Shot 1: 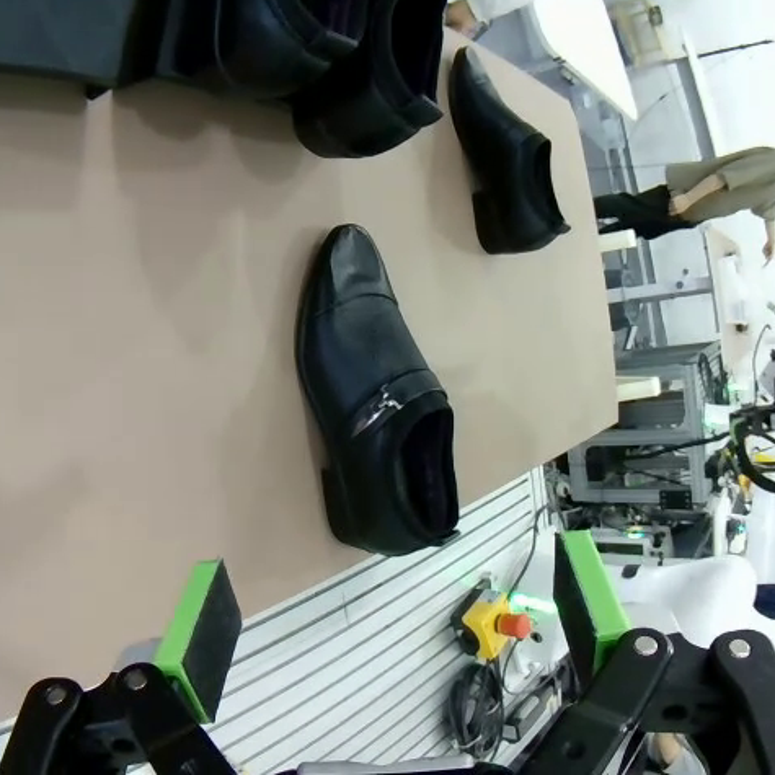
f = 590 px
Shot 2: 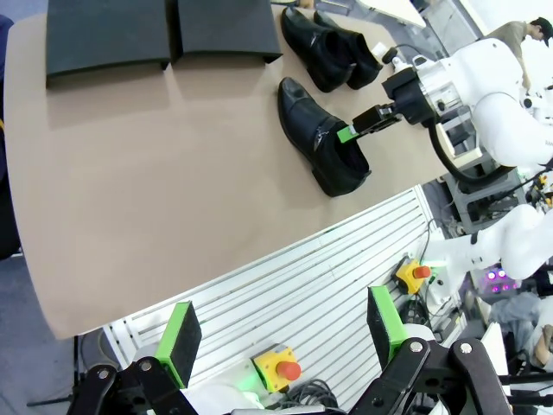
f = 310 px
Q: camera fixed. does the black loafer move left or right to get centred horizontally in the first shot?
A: Right.
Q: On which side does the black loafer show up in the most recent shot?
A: Right.
